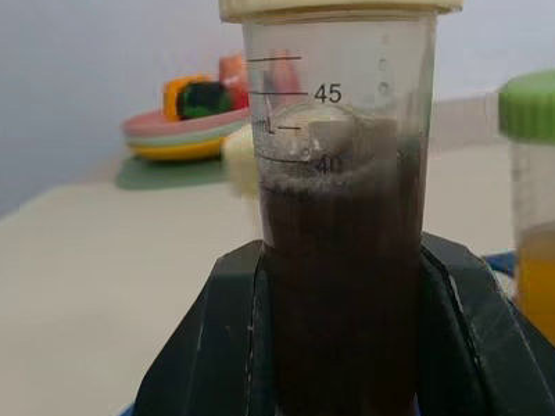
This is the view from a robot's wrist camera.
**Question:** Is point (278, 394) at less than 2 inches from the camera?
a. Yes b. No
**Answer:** b. No

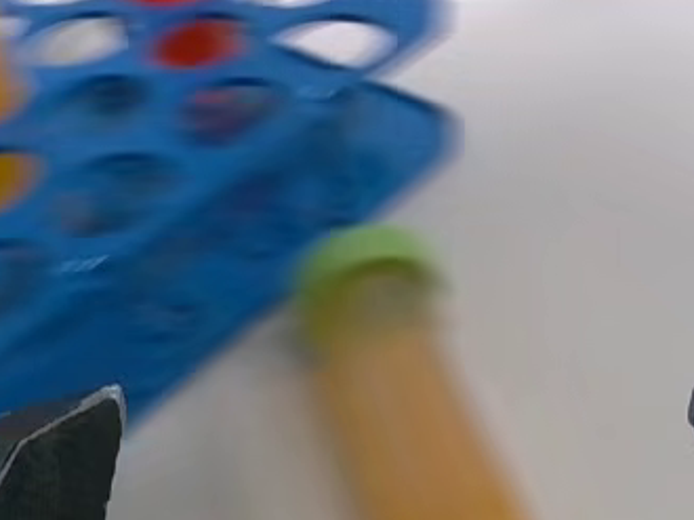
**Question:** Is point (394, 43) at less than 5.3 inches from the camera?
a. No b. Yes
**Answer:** a. No

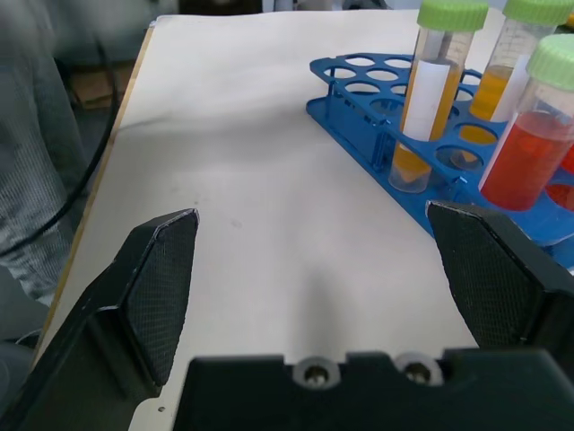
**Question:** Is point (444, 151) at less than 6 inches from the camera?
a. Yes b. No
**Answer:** b. No

